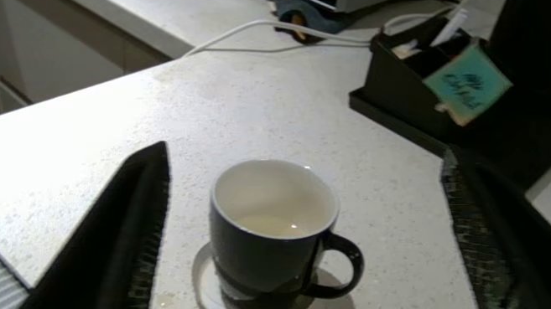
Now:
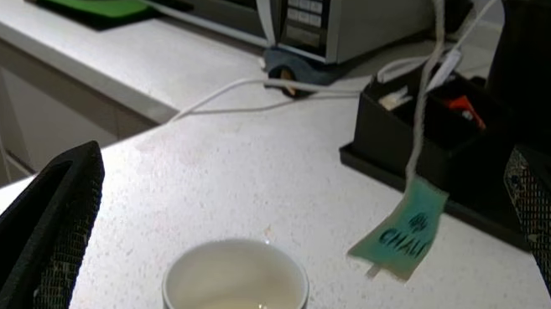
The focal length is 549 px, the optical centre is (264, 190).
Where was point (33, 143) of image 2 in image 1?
[30, 72]
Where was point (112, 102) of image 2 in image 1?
[122, 33]
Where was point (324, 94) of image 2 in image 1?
[332, 41]
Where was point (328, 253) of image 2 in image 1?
[339, 185]
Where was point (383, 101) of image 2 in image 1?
[395, 51]
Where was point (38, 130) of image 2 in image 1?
[38, 58]
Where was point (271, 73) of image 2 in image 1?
[282, 17]
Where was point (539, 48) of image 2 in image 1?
[542, 13]
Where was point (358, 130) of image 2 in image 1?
[369, 76]
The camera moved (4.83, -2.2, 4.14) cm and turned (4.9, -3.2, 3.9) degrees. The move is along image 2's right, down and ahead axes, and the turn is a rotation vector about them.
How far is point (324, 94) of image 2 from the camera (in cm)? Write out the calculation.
Same point in image 1: (332, 41)
Lens distortion: small
With the camera's turn undone = (332, 41) rotated by (-4.9, 3.2, -3.9) degrees = (353, 84)
Disparity in x = 353 - 324 = 29 px
Pixels from centre = 353 - 264 = 89 px
Depth = (focal length * move right - pixels from centre * move ahead) / disparity = (549 * 4.83 - 89 * 4.14) / 29 = (2651.67 - 368.46) / 29 = 2283.21 / 29 = 78.7 cm
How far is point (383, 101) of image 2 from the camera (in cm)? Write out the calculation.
Same point in image 1: (395, 51)
Lens distortion: small
With the camera's turn undone = (395, 51) rotated by (-4.9, 3.2, -3.9) degrees = (417, 89)
Disparity in x = 417 - 383 = 34 px
Pixels from centre = 417 - 264 = 153 px
Depth = (focal length * move right - pixels from centre * move ahead) / disparity = (549 * 4.83 - 153 * 4.14) / 34 = (2651.67 - 633.42) / 34 = 2018.25 / 34 = 59.4 cm
